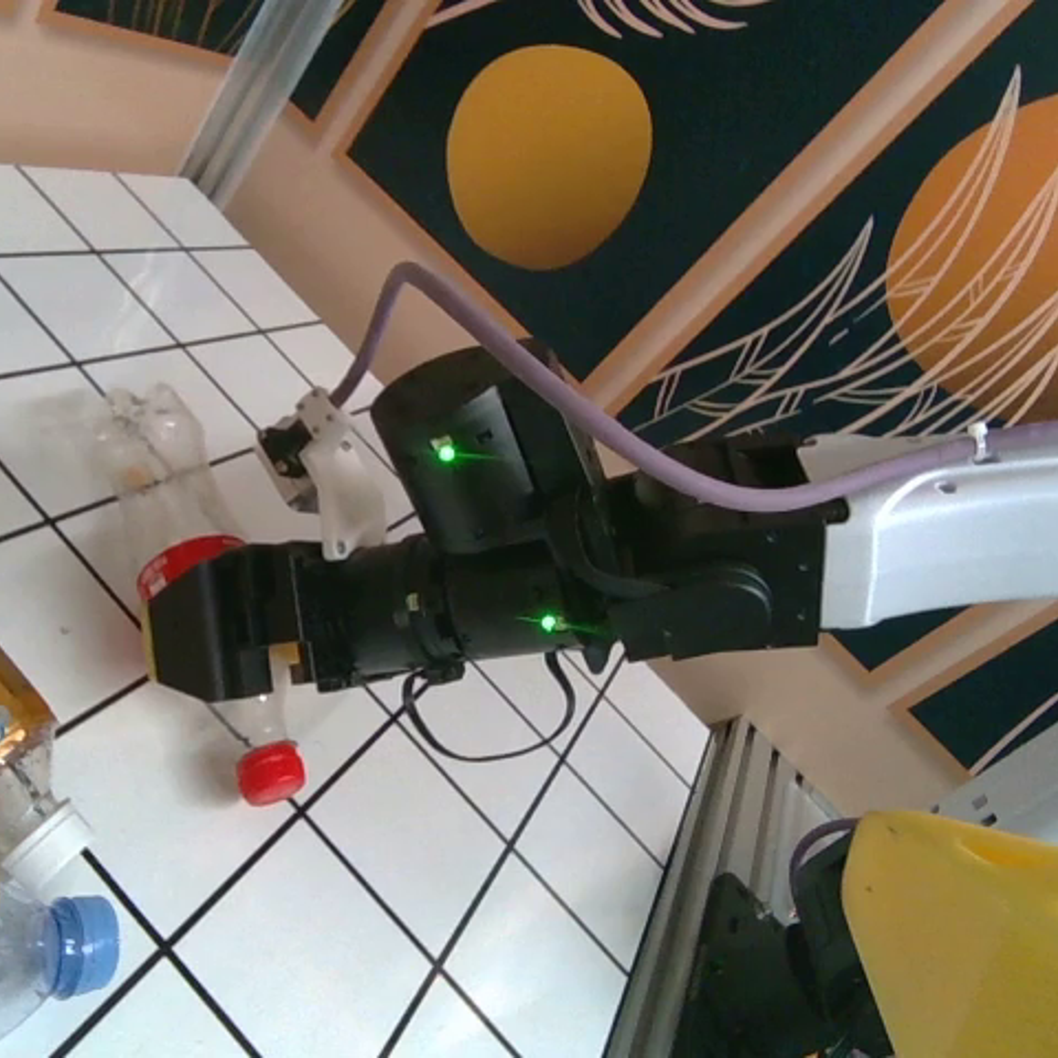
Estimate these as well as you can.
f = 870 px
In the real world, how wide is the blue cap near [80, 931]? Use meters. 0.024 m
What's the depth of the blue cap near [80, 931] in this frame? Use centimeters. 29.5 cm
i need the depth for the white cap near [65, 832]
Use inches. 12.3 in
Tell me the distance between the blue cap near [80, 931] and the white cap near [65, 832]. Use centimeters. 3.5 cm
